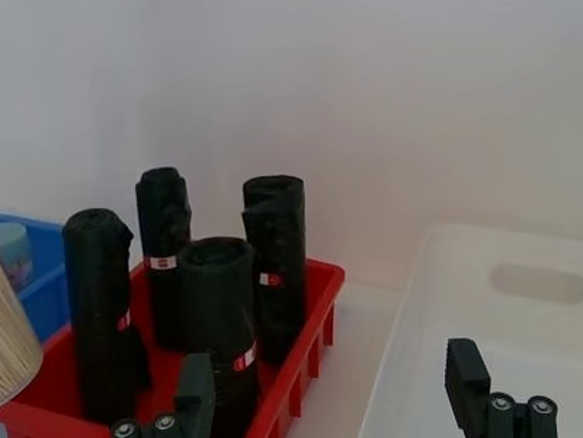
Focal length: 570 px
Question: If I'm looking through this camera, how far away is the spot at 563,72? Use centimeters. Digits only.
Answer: 45.9

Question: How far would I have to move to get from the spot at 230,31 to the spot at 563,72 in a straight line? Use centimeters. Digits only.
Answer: 30.8

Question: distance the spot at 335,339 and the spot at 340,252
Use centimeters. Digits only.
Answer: 11.3

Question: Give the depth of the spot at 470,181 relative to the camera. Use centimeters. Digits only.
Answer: 52.6

